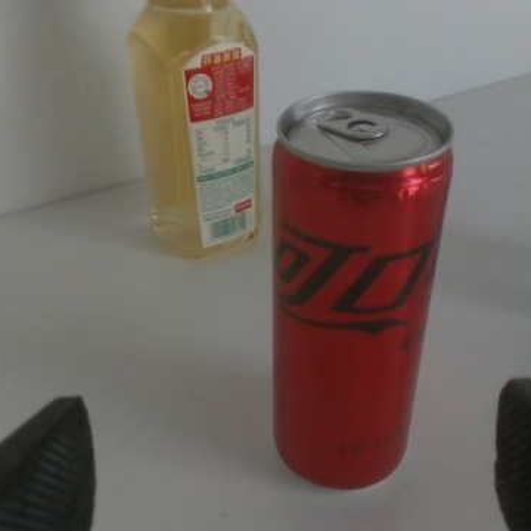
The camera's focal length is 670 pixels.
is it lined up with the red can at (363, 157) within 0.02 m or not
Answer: no
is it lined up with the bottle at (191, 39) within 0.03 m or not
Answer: no
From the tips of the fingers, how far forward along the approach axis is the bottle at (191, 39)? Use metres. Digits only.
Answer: 0.251
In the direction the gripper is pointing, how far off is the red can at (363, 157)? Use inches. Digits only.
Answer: 3.3
